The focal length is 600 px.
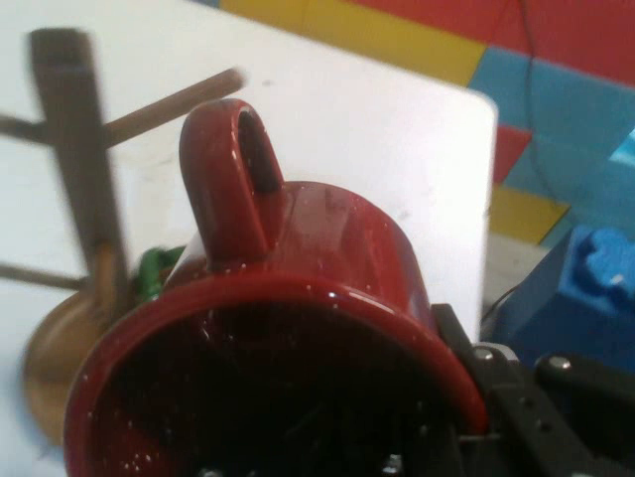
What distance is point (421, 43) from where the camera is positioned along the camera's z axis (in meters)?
1.019

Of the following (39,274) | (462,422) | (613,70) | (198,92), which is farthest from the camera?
(613,70)

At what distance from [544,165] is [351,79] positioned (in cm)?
59.9

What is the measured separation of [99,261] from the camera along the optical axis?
11.66 inches

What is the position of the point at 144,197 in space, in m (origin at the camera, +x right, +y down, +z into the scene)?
(-0.162, -0.038, 0.561)

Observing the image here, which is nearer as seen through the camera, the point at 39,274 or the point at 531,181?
the point at 39,274

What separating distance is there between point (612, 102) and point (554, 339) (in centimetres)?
41.0

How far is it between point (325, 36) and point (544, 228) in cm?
64.1

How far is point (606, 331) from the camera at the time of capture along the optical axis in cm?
95.8

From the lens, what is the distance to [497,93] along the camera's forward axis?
41.78 inches

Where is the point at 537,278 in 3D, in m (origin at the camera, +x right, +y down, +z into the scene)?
(0.397, 0.074, 1.093)

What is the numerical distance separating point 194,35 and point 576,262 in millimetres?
684

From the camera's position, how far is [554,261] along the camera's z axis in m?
1.041

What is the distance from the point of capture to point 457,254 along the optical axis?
599mm

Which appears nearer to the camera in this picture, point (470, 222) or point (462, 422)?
point (462, 422)

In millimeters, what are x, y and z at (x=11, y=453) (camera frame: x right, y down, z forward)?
(-213, 150, 419)

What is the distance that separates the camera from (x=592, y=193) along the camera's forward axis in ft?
3.916

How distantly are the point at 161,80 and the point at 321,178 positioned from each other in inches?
8.10

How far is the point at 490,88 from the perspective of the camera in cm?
105.8

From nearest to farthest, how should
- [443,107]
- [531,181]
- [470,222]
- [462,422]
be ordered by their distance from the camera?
[462,422] → [470,222] → [443,107] → [531,181]

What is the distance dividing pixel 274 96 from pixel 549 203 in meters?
0.783

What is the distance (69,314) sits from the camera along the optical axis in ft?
1.471
